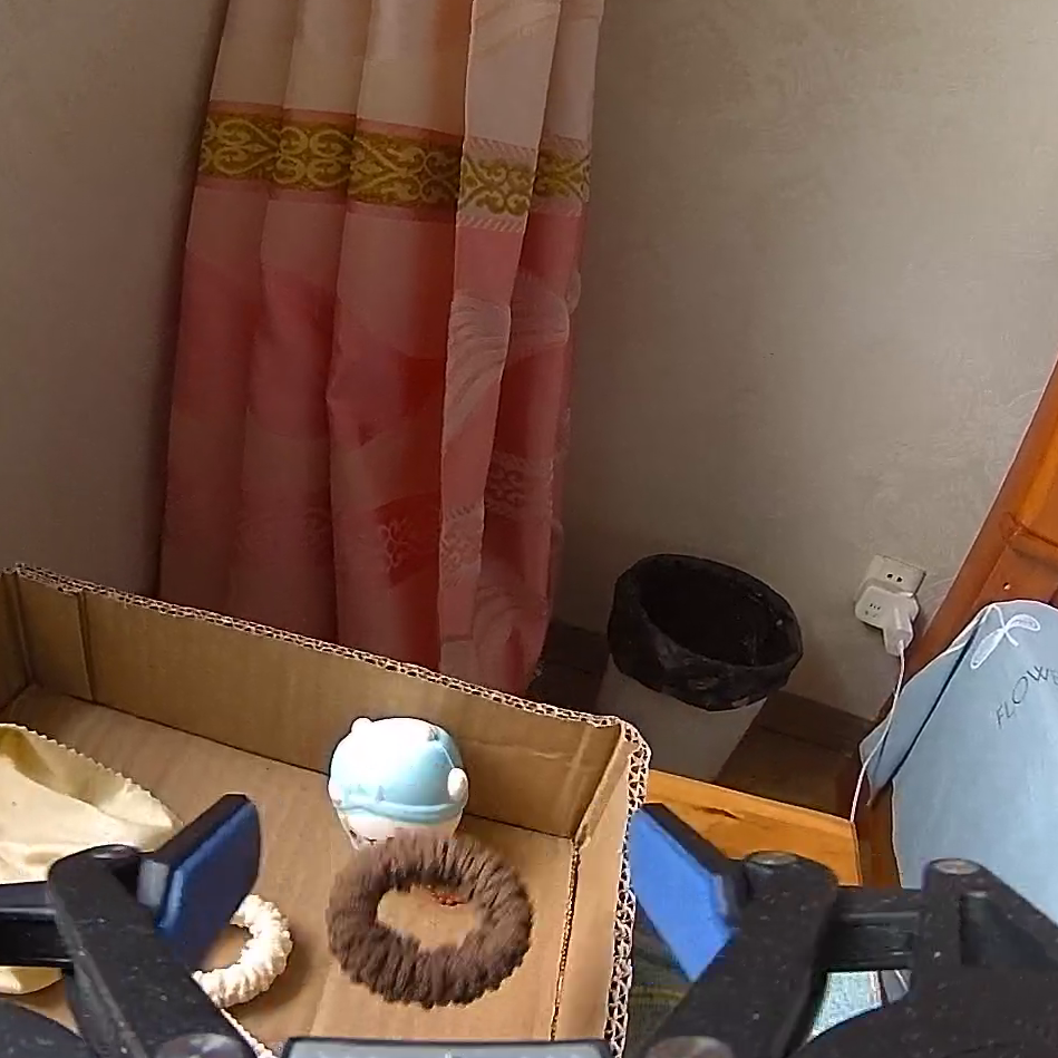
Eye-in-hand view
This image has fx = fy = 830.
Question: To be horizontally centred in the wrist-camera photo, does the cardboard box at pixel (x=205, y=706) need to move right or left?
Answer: right

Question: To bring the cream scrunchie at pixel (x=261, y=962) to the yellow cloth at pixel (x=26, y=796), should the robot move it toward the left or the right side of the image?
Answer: left

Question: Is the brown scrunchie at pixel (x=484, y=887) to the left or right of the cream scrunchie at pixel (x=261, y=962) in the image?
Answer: right

